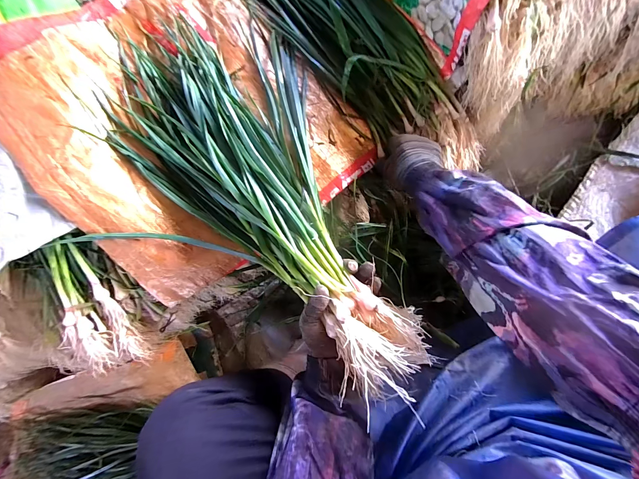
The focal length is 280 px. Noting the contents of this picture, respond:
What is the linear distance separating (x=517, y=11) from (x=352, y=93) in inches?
9.40

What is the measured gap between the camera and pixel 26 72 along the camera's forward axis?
42.9 cm

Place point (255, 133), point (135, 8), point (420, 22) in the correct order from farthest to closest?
point (135, 8), point (420, 22), point (255, 133)

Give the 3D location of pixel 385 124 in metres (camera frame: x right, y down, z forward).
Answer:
(0.116, -0.204, 0.500)

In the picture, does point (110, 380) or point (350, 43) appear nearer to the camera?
point (350, 43)

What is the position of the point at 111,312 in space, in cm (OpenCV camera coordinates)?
(-34.3, 12.0, 46.4)

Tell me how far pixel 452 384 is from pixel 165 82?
0.662 metres

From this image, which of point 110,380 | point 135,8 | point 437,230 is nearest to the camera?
point 437,230

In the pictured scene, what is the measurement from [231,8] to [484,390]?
0.739 m

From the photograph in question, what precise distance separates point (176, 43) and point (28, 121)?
25.6cm

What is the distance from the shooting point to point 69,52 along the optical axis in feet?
1.507

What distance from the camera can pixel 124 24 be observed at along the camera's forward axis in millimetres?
500

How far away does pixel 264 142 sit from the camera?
1.358 ft

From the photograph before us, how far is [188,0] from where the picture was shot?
1.695 feet

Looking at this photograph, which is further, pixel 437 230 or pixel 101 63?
pixel 101 63

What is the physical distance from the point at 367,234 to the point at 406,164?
0.169 meters

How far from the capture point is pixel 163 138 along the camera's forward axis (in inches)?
17.51

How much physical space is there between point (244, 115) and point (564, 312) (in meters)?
0.435

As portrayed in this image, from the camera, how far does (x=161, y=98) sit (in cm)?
47.3

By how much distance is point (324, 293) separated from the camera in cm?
33.5

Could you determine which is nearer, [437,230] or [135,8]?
[437,230]

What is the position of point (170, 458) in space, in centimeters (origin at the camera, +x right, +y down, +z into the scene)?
(-15.8, 23.3, 30.0)

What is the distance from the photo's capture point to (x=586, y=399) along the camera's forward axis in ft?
0.631
